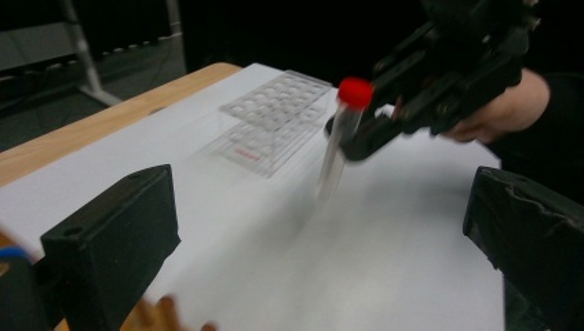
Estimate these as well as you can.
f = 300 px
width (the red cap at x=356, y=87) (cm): 2.0
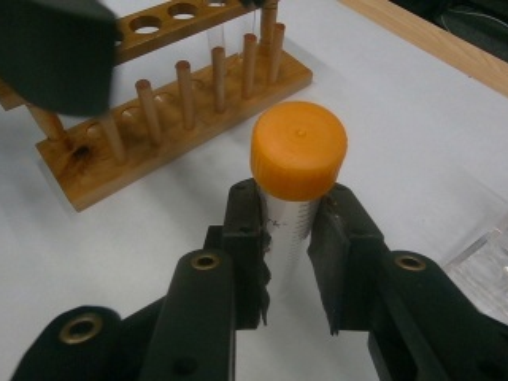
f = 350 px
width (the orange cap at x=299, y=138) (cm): 1.6
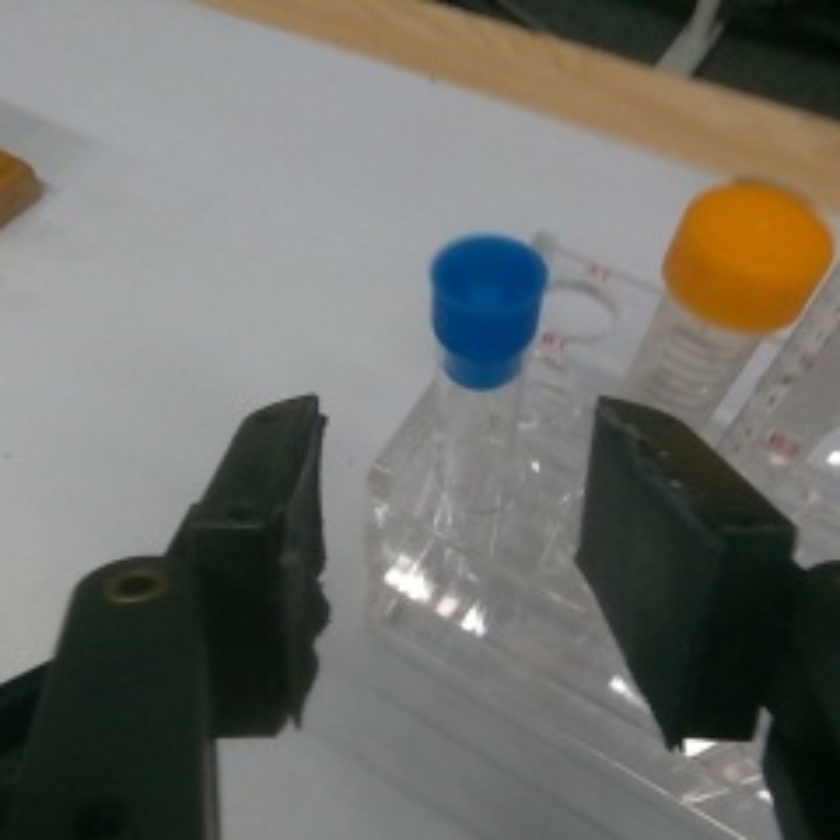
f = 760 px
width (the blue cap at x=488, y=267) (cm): 1.4
